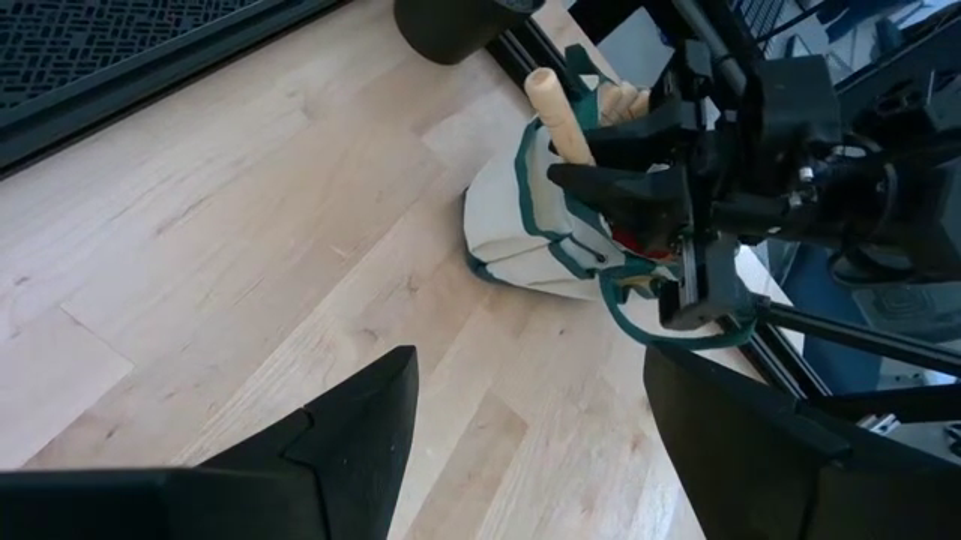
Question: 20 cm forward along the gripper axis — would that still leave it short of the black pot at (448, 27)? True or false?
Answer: True.

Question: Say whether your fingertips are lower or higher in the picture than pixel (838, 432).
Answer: The fingertips are higher in the picture.

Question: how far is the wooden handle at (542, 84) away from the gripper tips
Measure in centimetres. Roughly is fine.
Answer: The fingertips are 17 cm from the wooden handle at (542, 84).

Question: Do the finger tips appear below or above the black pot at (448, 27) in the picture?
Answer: In the picture, the finger tips are below the black pot at (448, 27).

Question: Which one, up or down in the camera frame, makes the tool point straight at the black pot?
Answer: Up, in the camera frame.

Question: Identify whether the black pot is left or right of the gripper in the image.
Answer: Left, judging by the image.

